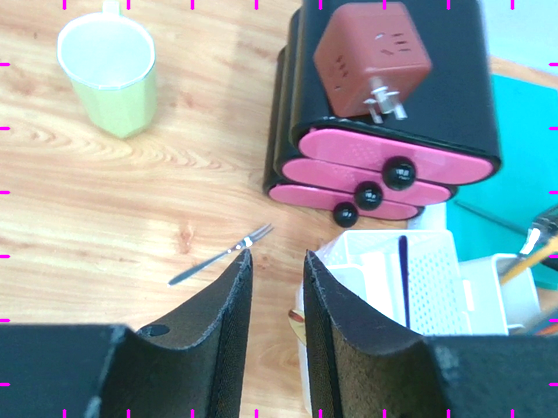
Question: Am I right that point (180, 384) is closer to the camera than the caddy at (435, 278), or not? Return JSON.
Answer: {"result": true}

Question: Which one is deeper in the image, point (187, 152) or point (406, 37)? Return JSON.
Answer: {"result": "point (187, 152)"}

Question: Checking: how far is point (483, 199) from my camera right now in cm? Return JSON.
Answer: {"result_cm": 51.7}

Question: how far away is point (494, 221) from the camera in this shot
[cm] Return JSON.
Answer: {"result_cm": 50.9}

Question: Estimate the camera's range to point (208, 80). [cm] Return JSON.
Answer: {"result_cm": 49.5}

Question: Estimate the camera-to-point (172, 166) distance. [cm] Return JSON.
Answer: {"result_cm": 44.3}

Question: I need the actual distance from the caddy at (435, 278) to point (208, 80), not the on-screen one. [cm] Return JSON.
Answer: {"result_cm": 36.6}

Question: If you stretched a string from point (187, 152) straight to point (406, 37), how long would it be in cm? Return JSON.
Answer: {"result_cm": 28.4}

